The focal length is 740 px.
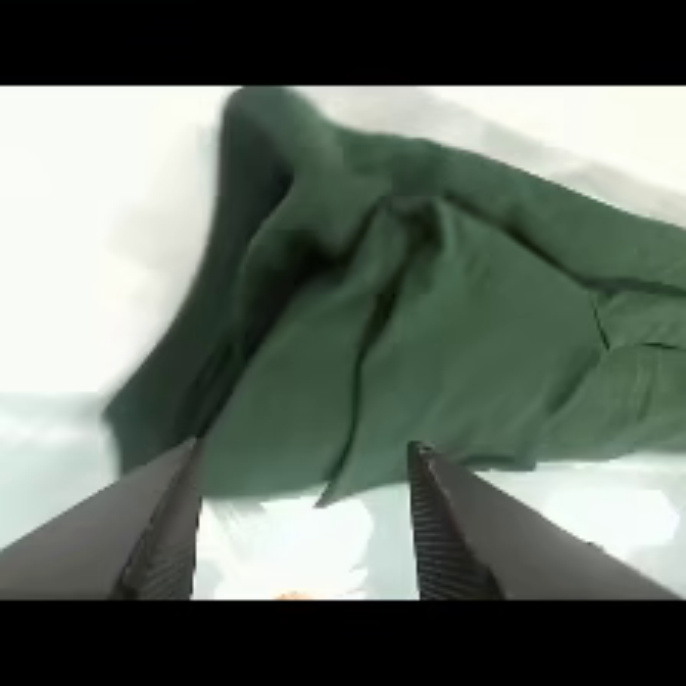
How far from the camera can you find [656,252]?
44.2 centimetres

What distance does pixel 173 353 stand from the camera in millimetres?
309

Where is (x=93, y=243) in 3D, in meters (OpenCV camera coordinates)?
(-0.084, -0.041, 0.272)

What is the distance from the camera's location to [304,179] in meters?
0.294

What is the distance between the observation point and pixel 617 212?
41.4cm

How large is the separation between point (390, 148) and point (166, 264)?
0.358 ft

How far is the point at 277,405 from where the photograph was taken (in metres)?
0.326

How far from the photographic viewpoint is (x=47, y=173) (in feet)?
0.831

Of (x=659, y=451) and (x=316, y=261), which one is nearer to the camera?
(x=316, y=261)

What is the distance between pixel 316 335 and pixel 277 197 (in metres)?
0.064

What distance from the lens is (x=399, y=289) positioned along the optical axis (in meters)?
0.336

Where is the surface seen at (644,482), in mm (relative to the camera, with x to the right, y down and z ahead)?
(260, 102, 589)

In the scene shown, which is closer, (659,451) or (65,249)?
(65,249)

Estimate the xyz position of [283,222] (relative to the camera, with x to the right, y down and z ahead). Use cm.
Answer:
(-1.5, -5.4, 29.9)

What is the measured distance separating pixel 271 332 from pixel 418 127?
0.369 ft

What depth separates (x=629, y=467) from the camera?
56.6cm

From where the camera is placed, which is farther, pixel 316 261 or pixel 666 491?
pixel 666 491

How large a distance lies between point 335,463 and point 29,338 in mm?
152

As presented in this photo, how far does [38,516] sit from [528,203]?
0.901 feet

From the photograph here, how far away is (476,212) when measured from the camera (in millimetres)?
358

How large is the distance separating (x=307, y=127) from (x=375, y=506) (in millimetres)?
229
